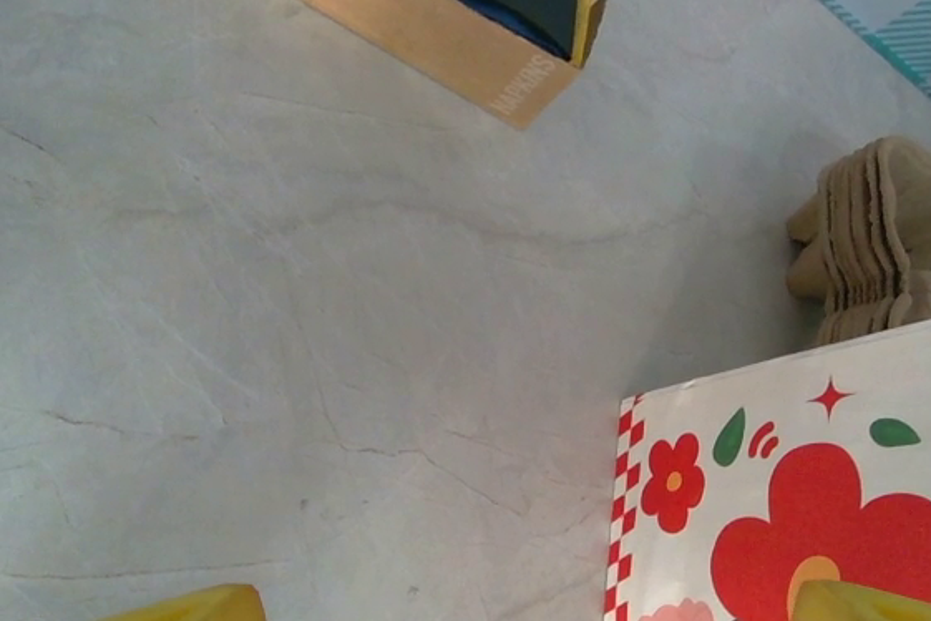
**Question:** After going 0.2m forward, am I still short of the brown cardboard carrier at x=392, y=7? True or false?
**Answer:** True.

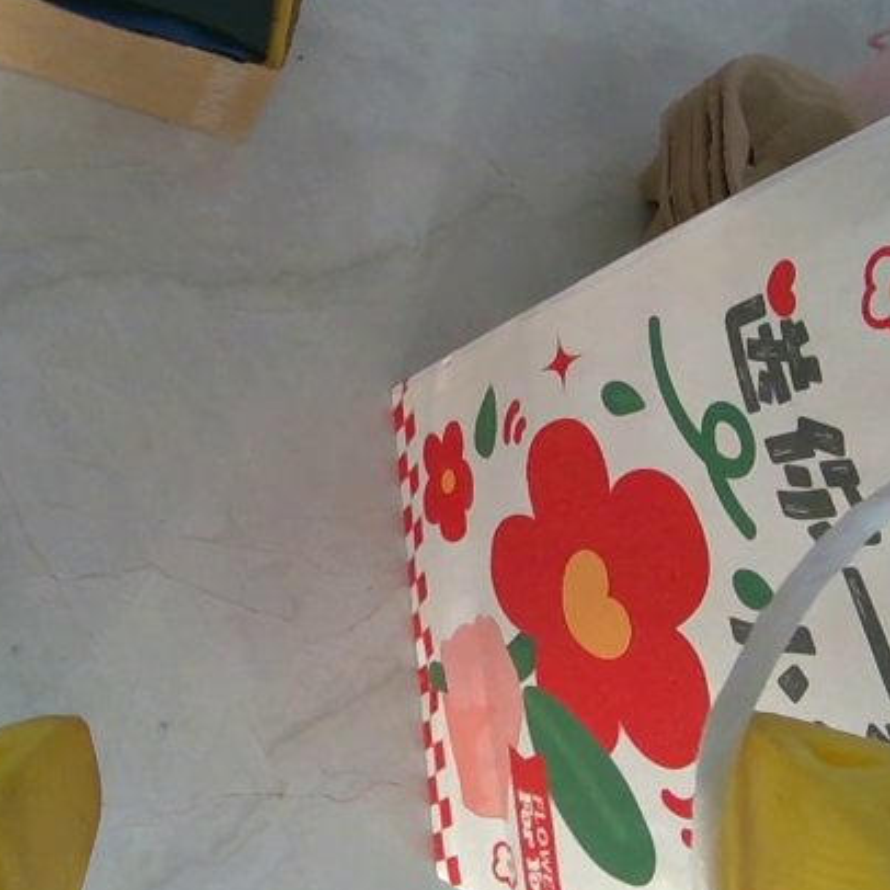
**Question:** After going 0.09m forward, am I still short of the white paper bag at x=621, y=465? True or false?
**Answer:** True.

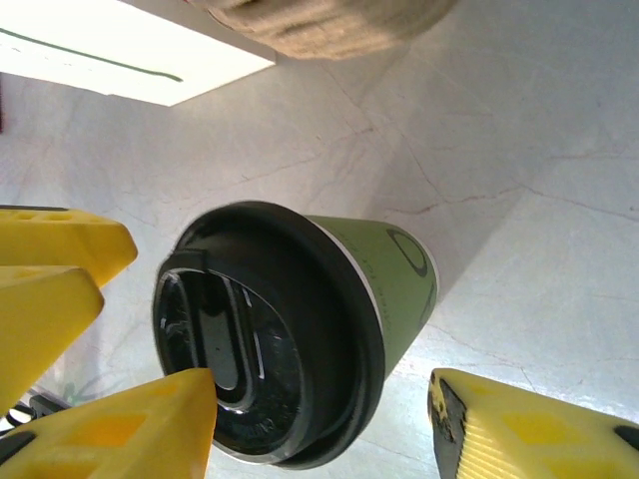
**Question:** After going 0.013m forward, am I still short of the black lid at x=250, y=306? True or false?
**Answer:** True.

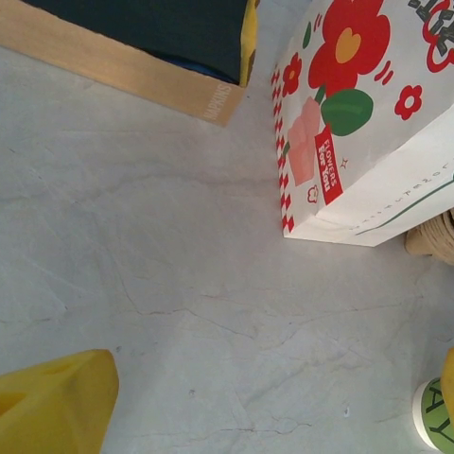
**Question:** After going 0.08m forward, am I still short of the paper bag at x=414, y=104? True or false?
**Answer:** True.

